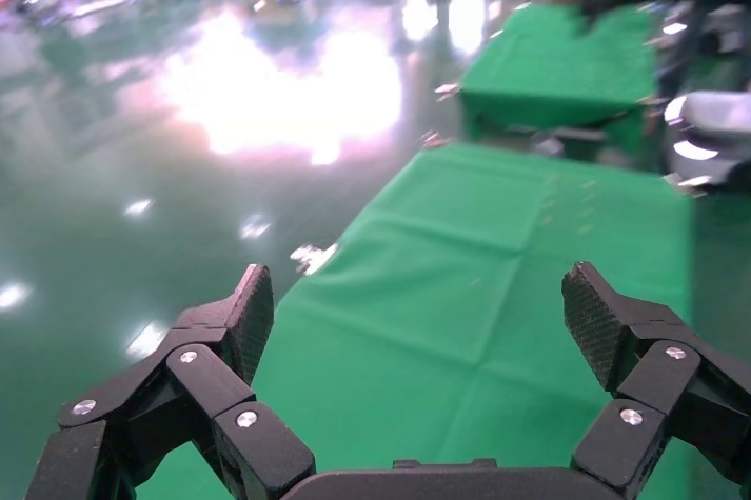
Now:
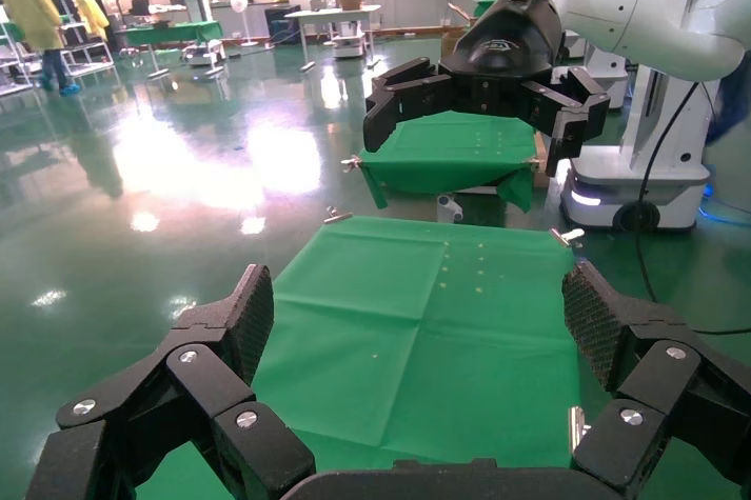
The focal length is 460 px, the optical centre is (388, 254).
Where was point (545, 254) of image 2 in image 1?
[657, 199]
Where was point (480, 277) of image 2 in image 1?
[586, 216]
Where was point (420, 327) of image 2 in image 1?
[522, 258]
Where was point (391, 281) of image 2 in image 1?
[491, 211]
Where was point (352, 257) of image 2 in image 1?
[450, 183]
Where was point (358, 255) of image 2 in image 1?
[456, 182]
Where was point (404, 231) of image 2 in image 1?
[505, 162]
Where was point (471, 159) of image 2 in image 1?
[576, 94]
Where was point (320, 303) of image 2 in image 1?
[418, 225]
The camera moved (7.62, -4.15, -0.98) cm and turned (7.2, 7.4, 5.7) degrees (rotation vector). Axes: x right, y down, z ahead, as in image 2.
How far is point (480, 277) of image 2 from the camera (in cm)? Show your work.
Same point in image 1: (586, 216)
Lens distortion: small
Corrected for the turn = (586, 216) rotated by (-7.2, -7.4, -5.7) degrees = (517, 259)
Disparity in x = 517 − 480 = 37 px
Pixels from centre = 517 − 388 = 129 px
Depth = (focal length × move right − pixels from centre × move ahead) / disparity = (460 × 7.62 − 129 × (-0.98)) / 37 = (3505.2 − (-126.42)) / 37 = 3631.62 / 37 = 98.2 cm
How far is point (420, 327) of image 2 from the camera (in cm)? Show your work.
Same point in image 1: (522, 258)
Lens distortion: small
Corrected for the turn = (522, 258) rotated by (-7.2, -7.4, -5.7) degrees = (463, 305)
Disparity in x = 463 − 420 = 43 px
Pixels from centre = 463 − 388 = 75 px
Depth = (focal length × move right − pixels from centre × move ahead) / disparity = (460 × 7.62 − 75 × (-0.98)) / 43 = (3505.2 − (-73.5)) / 43 = 3578.7 / 43 = 83.2 cm
